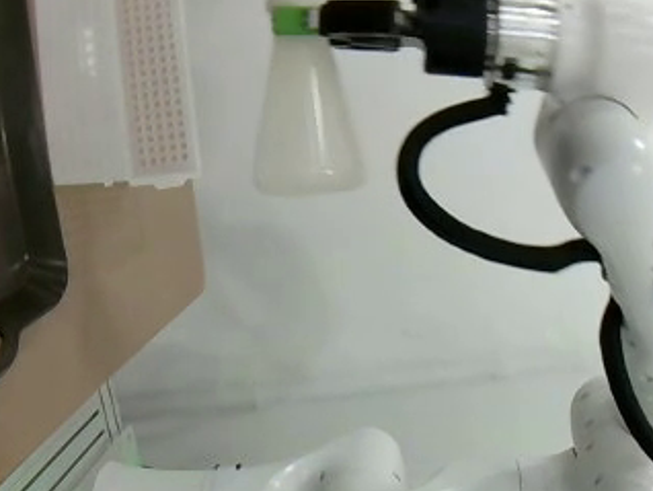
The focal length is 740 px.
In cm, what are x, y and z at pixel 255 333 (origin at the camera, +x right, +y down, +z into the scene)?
(-17.0, 20.9, 176.4)

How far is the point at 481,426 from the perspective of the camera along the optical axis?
1.78 m

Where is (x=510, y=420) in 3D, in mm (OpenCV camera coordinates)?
(458, 429, 1777)

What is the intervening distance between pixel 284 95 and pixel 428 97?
105.8 centimetres

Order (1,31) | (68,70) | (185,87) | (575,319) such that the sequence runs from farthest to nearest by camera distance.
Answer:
(575,319) > (185,87) > (68,70) > (1,31)

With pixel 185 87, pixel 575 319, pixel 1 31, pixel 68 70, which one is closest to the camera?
pixel 1 31

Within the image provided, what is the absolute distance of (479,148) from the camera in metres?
1.63

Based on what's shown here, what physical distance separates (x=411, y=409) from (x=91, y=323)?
4.103 feet

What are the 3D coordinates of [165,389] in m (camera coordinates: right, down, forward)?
(-0.400, 0.349, 1.783)

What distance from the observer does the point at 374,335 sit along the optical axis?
69.35 inches

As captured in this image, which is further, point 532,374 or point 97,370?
point 532,374

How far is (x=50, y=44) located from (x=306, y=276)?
1201 millimetres

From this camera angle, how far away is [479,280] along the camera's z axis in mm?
1726

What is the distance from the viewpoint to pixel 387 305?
1.75m

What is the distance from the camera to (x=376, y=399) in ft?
5.86

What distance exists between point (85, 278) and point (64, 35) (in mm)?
220

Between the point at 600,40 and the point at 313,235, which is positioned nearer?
the point at 600,40

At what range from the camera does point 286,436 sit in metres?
1.80

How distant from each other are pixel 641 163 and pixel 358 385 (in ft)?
4.21

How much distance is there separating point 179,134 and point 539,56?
387mm

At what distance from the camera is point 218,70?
1664 mm

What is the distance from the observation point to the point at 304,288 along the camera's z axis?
1.75 meters

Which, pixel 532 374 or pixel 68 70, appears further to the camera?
pixel 532 374
